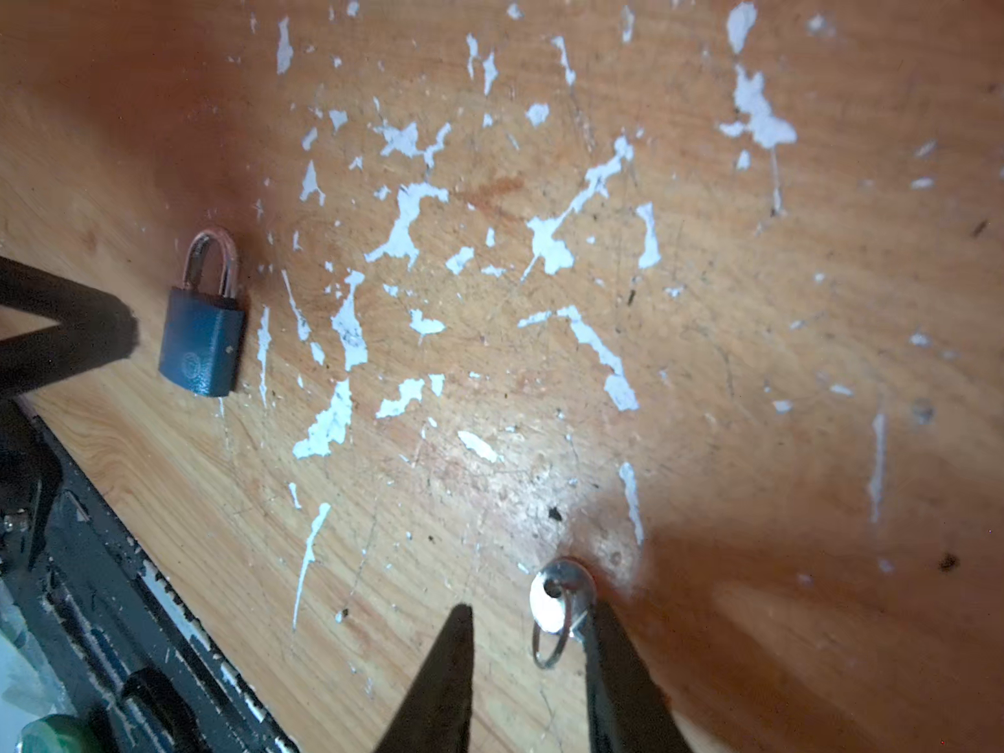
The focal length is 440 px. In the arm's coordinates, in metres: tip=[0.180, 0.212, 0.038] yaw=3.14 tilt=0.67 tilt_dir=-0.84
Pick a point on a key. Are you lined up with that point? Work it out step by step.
Key: at (549, 603)
Going straight down, the gripper lands at: (562, 584)
Offset right in the picture ~ -0.003 m
Offset up in the picture ~ -0.004 m
Picture right, in the arm's axes = (cos(yaw), sin(yaw)) = (cos(3.14), sin(3.14)) = (-1.000, 0.002)
Picture up, in the arm's axes = (-sin(yaw), cos(yaw)) = (-0.002, -1.000)
Move = offset right * picture right + offset up * picture up = -0.003 * (-1.000, 0.002) + (-0.004) * (-0.002, -1.000) = (0.003, 0.004) m
Target = tip + move = (0.180, 0.212) + (0.003, 0.004) = (0.183, 0.216) m
Distance to move = sqrt(0.003**2 + 0.004**2) = 0.005 m
Lined up (within 0.02 m)? 0.005 < 0.02, so yes
